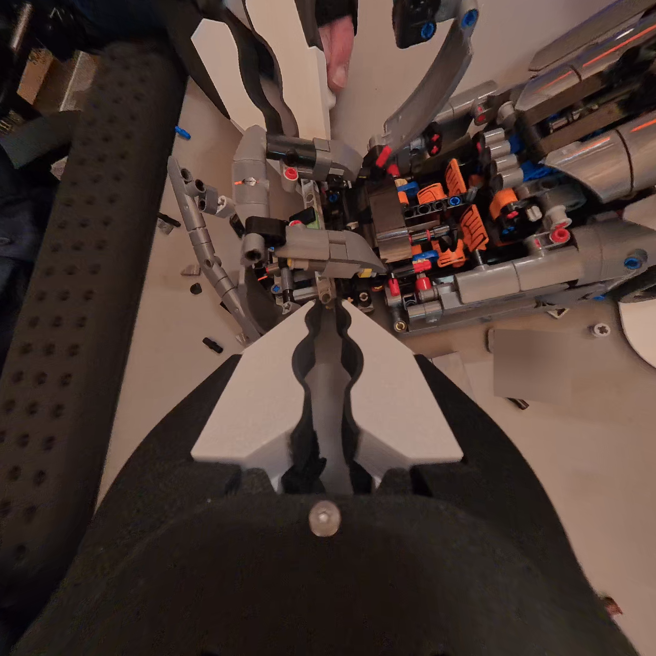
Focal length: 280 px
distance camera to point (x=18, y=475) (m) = 0.189
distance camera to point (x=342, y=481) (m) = 0.165
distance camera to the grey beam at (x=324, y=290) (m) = 0.150
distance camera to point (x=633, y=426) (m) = 0.142
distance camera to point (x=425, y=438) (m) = 0.068
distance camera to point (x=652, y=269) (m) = 0.123
